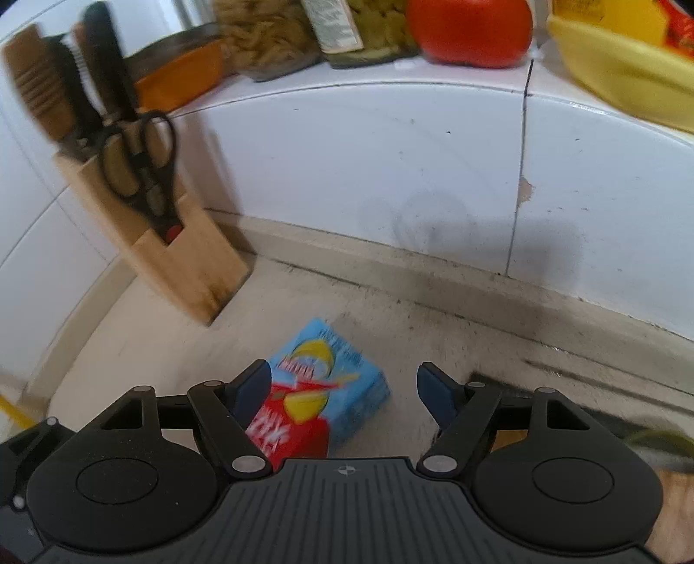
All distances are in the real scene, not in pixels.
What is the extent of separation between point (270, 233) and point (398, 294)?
0.466ft

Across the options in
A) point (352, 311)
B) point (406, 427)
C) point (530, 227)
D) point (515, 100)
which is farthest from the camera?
point (352, 311)

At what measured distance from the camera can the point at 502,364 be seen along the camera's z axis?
0.217 meters

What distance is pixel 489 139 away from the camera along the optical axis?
0.144 metres

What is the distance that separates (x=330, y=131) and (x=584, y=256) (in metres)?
0.181

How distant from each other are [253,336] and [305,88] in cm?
21.4

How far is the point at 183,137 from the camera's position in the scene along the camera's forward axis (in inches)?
10.65

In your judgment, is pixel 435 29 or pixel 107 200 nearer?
pixel 435 29

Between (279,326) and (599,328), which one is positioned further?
(279,326)

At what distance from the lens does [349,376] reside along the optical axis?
0.199 metres

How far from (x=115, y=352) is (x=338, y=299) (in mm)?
291

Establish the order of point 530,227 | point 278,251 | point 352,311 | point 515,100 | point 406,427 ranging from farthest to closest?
point 278,251 → point 352,311 → point 406,427 → point 530,227 → point 515,100

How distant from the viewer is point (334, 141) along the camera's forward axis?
0.661 ft

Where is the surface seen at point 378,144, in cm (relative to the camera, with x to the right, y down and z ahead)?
(2.0, -9.3, 18.6)

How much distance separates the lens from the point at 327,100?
0.582 feet

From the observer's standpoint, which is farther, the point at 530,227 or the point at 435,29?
the point at 530,227

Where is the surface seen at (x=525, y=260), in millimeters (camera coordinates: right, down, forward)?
(118, -23, 191)

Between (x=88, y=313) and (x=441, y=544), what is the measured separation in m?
0.481

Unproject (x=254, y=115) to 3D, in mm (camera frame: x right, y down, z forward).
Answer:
(-71, -137, 215)

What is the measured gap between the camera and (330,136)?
0.658 feet

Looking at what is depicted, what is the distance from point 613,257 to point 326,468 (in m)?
0.195

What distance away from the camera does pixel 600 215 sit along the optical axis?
0.134 meters

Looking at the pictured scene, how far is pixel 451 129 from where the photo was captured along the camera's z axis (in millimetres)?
153
